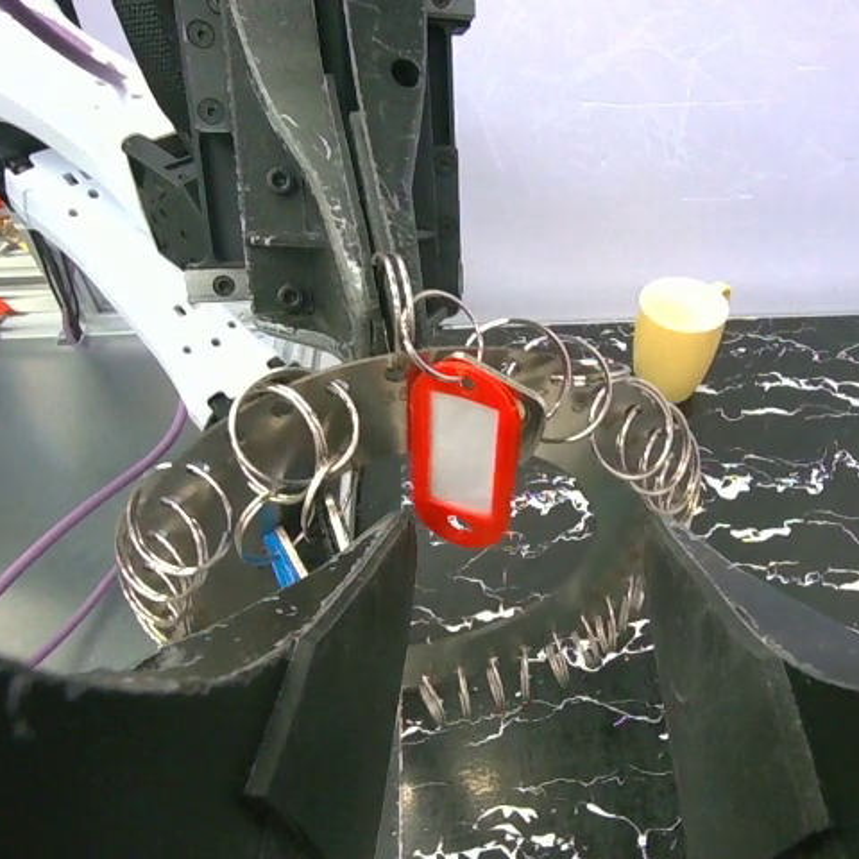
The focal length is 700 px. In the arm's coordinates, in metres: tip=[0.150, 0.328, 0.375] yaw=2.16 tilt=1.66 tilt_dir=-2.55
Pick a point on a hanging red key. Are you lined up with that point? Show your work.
Hanging red key: at (459, 448)
Where the gripper would land if lowered straight down: (528, 528)
Gap right in the picture: about -0.015 m
Gap up in the picture: about 0.001 m
Picture right, in the arm's axes = (cos(yaw), sin(yaw)) = (cos(2.16), sin(2.16)) = (-0.556, 0.831)
Picture up, in the arm's axes = (-sin(yaw), cos(yaw)) = (-0.831, -0.556)
Move = gap right * picture right + gap up * picture up = -0.015 * (-0.556, 0.831) + 0.001 * (-0.831, -0.556) = (0.008, -0.013) m
New position = tip + move = (0.150, 0.328) + (0.008, -0.013) = (0.158, 0.315) m
Distance to move = sqrt(0.008^2 + (-0.013)^2) = 0.015 m
Lined up (within 0.02 m)? 0.015 < 0.02, so yes
